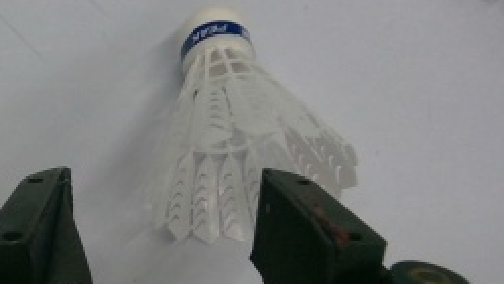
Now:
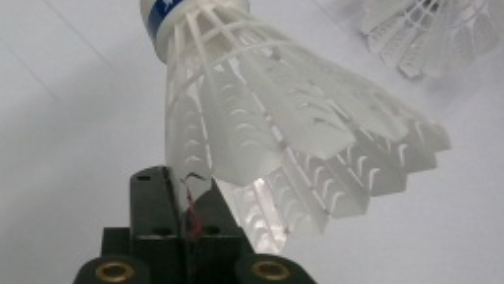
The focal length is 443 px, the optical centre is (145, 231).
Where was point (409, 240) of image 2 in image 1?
[481, 206]
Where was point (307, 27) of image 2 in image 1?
out of view
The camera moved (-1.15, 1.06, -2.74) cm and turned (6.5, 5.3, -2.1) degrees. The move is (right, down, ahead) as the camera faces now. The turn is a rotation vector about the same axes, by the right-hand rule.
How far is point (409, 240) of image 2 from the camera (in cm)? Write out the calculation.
Match in image 1: (481, 206)
Lens distortion: small
Without the rotation = (481, 206) rotated by (-6.5, -5.3, 2.1) degrees = (421, 267)
Parallax in y = 267 − 240 = 27 px
Pixels from centre = 267 − 231 = 36 px
Depth = (focal length × move down − pixels from centre × move ahead) / parallax = (443 × 1.06 − 36 × (-2.74)) / 27 = (469.58 − (-98.64)) / 27 = 568.22 / 27 = 21.0 cm
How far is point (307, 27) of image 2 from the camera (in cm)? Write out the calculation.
Match in image 1: out of view, so can't triangulate
Depth ≈ 23.5 cm
